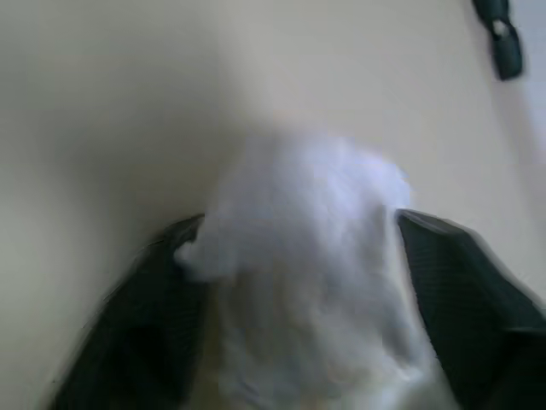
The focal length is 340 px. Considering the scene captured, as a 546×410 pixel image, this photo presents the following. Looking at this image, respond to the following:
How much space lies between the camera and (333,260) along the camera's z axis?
8.3 cm

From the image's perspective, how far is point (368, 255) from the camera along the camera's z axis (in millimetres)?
89

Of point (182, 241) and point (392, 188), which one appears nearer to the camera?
point (182, 241)

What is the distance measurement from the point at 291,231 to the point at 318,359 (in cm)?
3.2

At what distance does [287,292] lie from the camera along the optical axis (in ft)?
0.258

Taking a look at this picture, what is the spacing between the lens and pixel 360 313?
8.5 centimetres

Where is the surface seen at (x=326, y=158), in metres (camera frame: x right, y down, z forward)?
(0.015, -0.012, 0.088)

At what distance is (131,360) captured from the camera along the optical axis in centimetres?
5.9

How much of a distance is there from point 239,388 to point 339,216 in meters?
0.050

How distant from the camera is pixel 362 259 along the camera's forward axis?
0.087m

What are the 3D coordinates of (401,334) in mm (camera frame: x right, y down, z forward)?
(36, 35, 90)

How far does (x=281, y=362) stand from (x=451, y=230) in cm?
5.1

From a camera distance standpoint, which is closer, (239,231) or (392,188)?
(239,231)

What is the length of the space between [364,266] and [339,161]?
2.9cm

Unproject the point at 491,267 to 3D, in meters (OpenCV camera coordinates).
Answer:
(0.044, 0.013, 0.067)

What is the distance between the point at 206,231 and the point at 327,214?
0.097ft

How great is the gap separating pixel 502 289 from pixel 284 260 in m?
0.043

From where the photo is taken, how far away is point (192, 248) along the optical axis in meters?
0.071

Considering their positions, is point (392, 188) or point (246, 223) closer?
point (246, 223)

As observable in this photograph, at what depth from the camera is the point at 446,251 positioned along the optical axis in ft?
0.242

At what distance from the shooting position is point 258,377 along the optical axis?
8.3cm
